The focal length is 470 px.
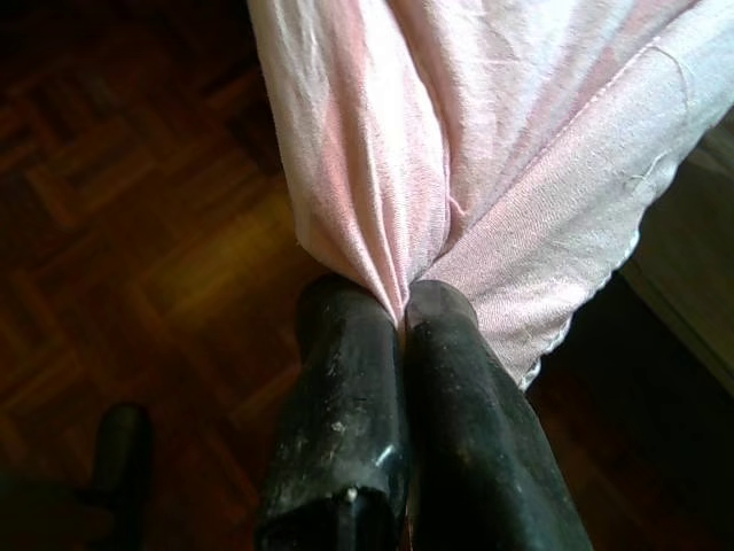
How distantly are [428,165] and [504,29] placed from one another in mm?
35

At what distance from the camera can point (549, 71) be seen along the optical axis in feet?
0.34

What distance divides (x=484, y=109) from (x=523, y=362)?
64 mm

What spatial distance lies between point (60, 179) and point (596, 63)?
0.90m

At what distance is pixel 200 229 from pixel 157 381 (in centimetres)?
23.8

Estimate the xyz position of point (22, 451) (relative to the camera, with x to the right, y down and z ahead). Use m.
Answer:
(-0.476, 0.253, 0.639)

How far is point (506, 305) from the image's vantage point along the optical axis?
4.34 inches

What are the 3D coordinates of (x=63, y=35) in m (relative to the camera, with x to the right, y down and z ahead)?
(-0.560, -0.442, 0.854)

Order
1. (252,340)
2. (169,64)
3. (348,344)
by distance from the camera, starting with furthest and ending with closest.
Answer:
1. (169,64)
2. (252,340)
3. (348,344)

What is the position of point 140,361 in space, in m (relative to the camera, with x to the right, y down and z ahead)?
(-0.324, 0.131, 0.664)

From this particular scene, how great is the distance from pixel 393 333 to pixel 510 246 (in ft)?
0.16

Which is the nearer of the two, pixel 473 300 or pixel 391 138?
pixel 391 138

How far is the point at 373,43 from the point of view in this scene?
0.08 meters

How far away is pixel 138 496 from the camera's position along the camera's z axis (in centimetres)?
59.9

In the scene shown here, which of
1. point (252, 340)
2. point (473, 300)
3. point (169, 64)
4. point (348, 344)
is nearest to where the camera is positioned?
point (348, 344)

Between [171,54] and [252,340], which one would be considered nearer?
[252,340]

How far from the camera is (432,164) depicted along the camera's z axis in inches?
3.60

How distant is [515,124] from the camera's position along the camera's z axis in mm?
101

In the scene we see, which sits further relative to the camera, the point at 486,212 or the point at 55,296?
the point at 55,296

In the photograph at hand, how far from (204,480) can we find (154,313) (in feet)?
0.82

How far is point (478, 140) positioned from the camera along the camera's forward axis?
9.9 centimetres

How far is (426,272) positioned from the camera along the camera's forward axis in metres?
0.10

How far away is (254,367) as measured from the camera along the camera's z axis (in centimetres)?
66.1
